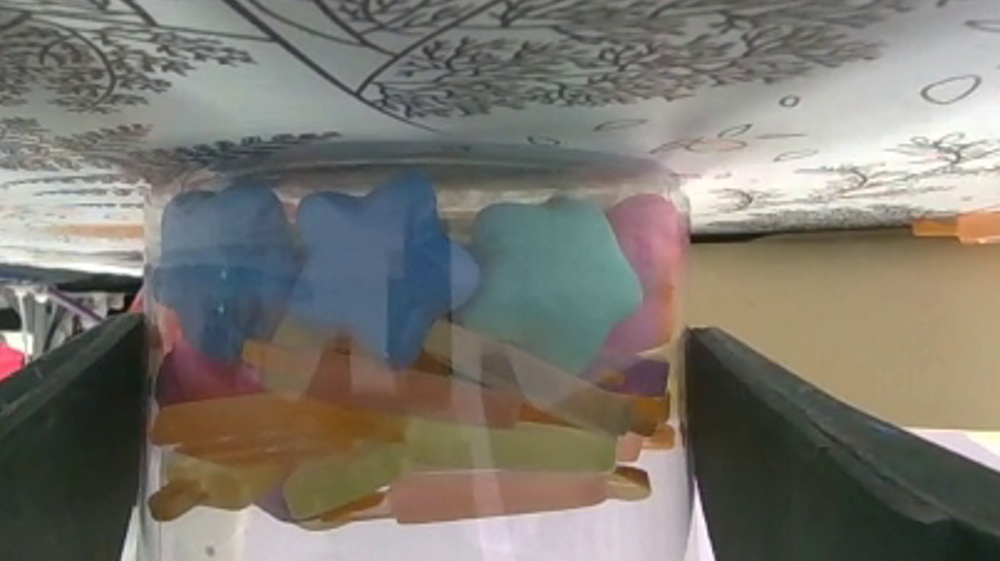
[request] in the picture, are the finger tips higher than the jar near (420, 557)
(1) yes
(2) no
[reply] 1
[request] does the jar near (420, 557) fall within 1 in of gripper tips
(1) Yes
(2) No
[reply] 2
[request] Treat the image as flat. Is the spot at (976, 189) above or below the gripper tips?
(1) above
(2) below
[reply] 1
